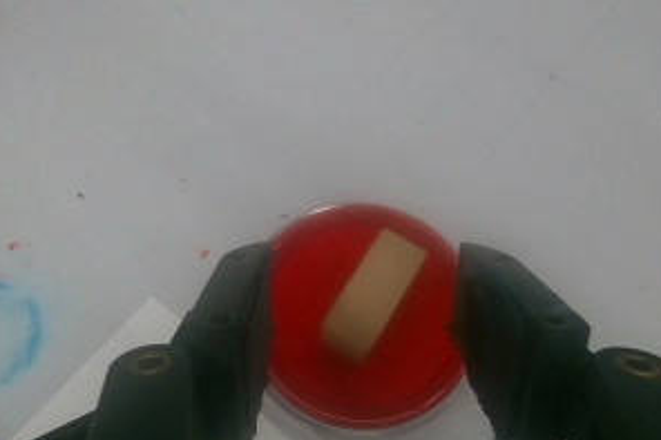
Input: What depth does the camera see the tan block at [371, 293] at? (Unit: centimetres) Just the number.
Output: 13.6
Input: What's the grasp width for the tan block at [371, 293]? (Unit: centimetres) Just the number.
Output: 1.5
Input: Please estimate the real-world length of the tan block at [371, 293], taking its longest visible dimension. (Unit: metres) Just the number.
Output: 0.038
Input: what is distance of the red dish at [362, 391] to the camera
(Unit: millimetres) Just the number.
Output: 149
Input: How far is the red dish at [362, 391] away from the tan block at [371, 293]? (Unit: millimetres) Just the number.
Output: 33
